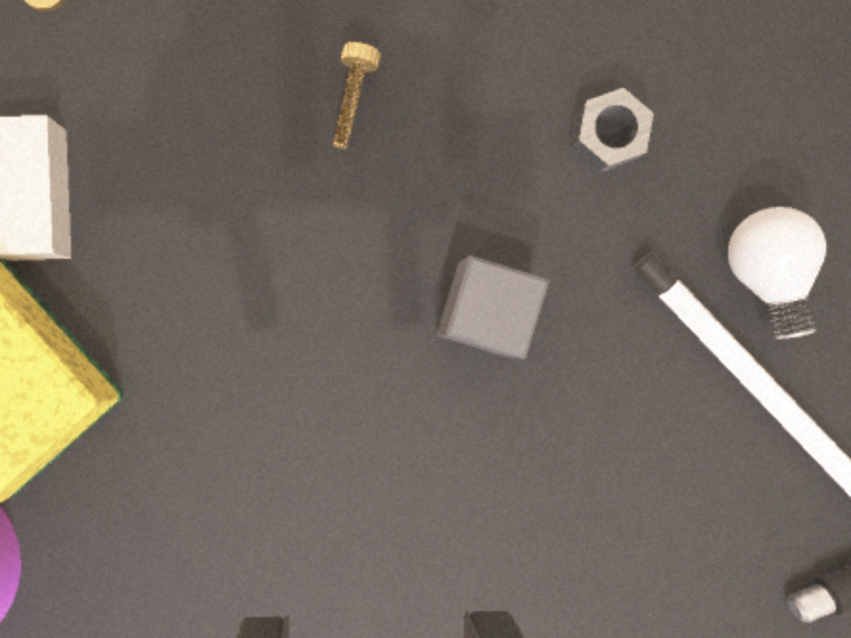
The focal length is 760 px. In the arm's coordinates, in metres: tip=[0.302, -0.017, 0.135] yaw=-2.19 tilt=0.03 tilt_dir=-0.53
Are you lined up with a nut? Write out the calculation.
Nut: at (629, 121)
Where the gripper would land: (360, 502)
Offset right in the image ≈ 0.107 m
Offset up in the image ≈ 0.145 m
Image right, in the arm's axes = (cos(yaw), sin(yaw)) = (cos(-2.19), sin(-2.19)) = (-0.580, -0.814)
Image up, in the arm's axes = (-sin(yaw), cos(yaw)) = (0.814, -0.580)
Move = offset right × image right + offset up × image up = 0.107 × (-0.580, -0.814) + 0.145 × (0.814, -0.580) = (0.056, -0.171) m
Target = tip + move = (0.302, -0.017) + (0.056, -0.171) = (0.358, -0.188) m
Distance to move = √(0.056² + (-0.171)²) = 0.180 m
Lined up (within 0.02 m)? 0.180 ≥ 0.02, so no
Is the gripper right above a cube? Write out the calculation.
Cube: at (493, 307)
Where the gripper would land: (360, 502)
Offset right in the image ≈ 0.048 m
Offset up in the image ≈ 0.074 m
Image right, in the arm's axes = (cos(yaw), sin(yaw)) = (cos(-2.19), sin(-2.19)) = (-0.580, -0.814)
Image up, in the arm's axes = (-sin(yaw), cos(yaw)) = (0.814, -0.580)
Move = offset right × image right + offset up × image up = 0.048 × (-0.580, -0.814) + 0.074 × (0.814, -0.580) = (0.032, -0.082) m
Target = tip + move = (0.302, -0.017) + (0.032, -0.082) = (0.334, -0.099) m
Distance to move = √(0.032² + (-0.082)²) = 0.088 m
Lined up (within 0.02 m)? 0.088 ≥ 0.02, so no
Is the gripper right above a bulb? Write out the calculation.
Bulb: at (779, 263)
Where the gripper would land: (360, 502)
Offset right in the image ≈ 0.150 m
Offset up in the image ≈ 0.087 m
Image right, in the arm's axes = (cos(yaw), sin(yaw)) = (cos(-2.19), sin(-2.19)) = (-0.580, -0.814)
Image up, in the arm's axes = (-sin(yaw), cos(yaw)) = (0.814, -0.580)
Move = offset right × image right + offset up × image up = 0.150 × (-0.580, -0.814) + 0.087 × (0.814, -0.580) = (-0.016, -0.173) m
Target = tip + move = (0.302, -0.017) + (-0.016, -0.173) = (0.286, -0.190) m
Distance to move = √((-0.016)² + (-0.173)²) = 0.174 m
Lined up (within 0.02 m)? 0.174 ≥ 0.02, so no
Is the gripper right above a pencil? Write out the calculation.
Pencil: at (765, 389)
Where the gripper would land: (360, 502)
Offset right in the image ≈ 0.156 m
Offset up in the image ≈ 0.041 m
Image right, in the arm's axes = (cos(yaw), sin(yaw)) = (cos(-2.19), sin(-2.19)) = (-0.580, -0.814)
Image up, in the arm's axes = (-sin(yaw), cos(yaw)) = (0.814, -0.580)
Move = offset right × image right + offset up × image up = 0.156 × (-0.580, -0.814) + 0.041 × (0.814, -0.580) = (-0.057, -0.151) m
Target = tip + move = (0.302, -0.017) + (-0.057, -0.151) = (0.245, -0.168) m
Distance to move = √((-0.057)² + (-0.151)²) = 0.161 m
Lined up (within 0.02 m)? 0.161 ≥ 0.02, so no
